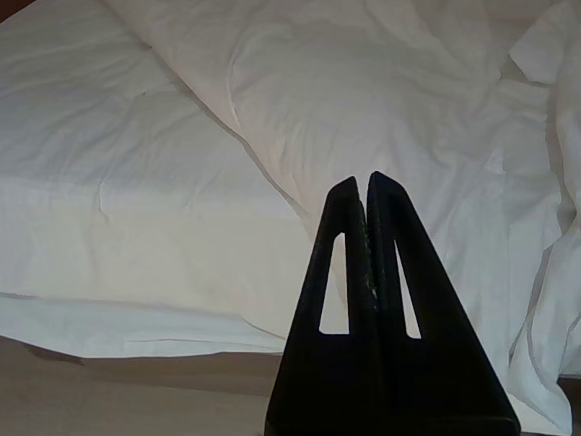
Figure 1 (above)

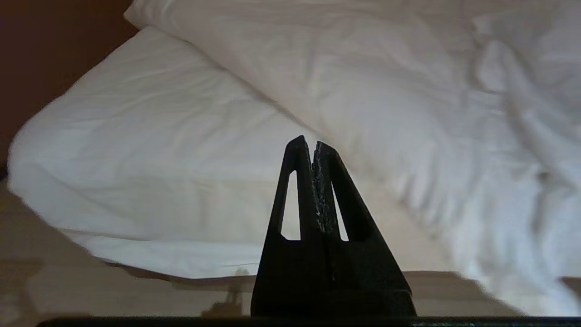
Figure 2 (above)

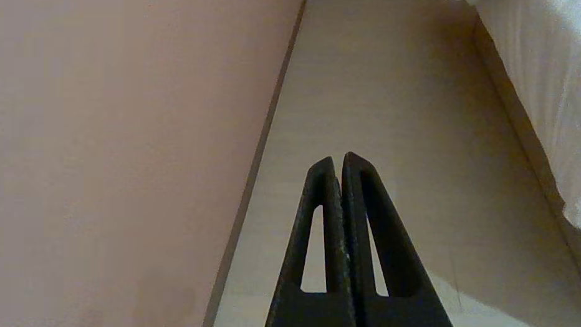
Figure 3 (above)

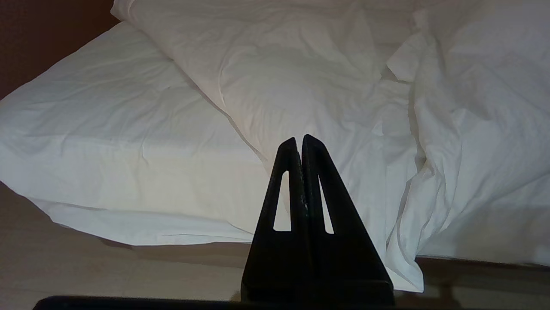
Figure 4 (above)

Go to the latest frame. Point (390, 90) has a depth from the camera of 0.514m.
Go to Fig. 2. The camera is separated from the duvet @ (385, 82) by 0.444m.
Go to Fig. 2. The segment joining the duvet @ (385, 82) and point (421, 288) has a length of 0.609m.
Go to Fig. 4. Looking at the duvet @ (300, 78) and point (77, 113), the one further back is point (77, 113).
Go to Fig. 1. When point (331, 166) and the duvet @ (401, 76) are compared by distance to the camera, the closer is point (331, 166).
